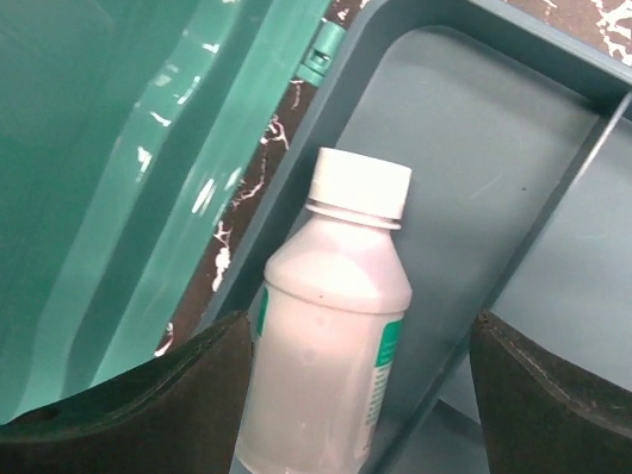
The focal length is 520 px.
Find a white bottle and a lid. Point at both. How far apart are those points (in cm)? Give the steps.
White bottle: pixel (334, 301), depth ≈ 13.9 cm
Lid: pixel (359, 182), depth ≈ 14.4 cm
Gap across the image ≈ 3.3 cm
Depth gap = 14.4 − 13.9 = 0.5 cm
Straight-line distance = √(gap across the image² + depth gap²) = √(3.3² + 0.5²) = 3.3 cm
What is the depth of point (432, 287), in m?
0.178
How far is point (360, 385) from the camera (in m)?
0.146
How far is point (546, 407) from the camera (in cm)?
8.7
